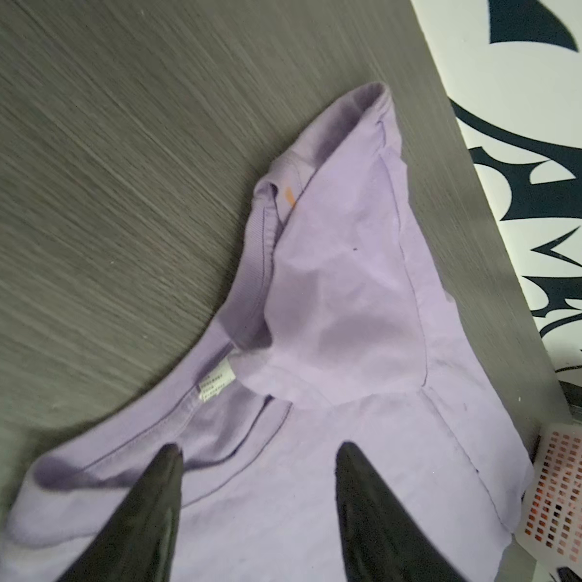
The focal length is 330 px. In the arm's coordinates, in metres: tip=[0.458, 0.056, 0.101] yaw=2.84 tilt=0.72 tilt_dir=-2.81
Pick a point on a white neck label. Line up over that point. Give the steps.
White neck label: at (215, 386)
Going straight down, the gripper lands at: (154, 377)
Offset right in the picture ≈ 0.033 m
Offset up in the picture ≈ -0.011 m
Picture right, in the arm's axes = (cos(yaw), sin(yaw)) = (cos(2.84), sin(2.84)) = (-0.955, 0.297)
Picture up, in the arm's axes = (-sin(yaw), cos(yaw)) = (-0.297, -0.955)
Move = offset right × picture right + offset up × picture up = 0.033 × (-0.955, 0.297) + (-0.011) × (-0.297, -0.955) = (-0.028, 0.020) m
Goal = tip + move = (0.458, 0.056) + (-0.028, 0.020) = (0.430, 0.076) m
Length of the move = √((-0.028)² + 0.020²) = 0.034 m
Lined up before moving (within 0.02 m)? 0.034 ≥ 0.02, so no
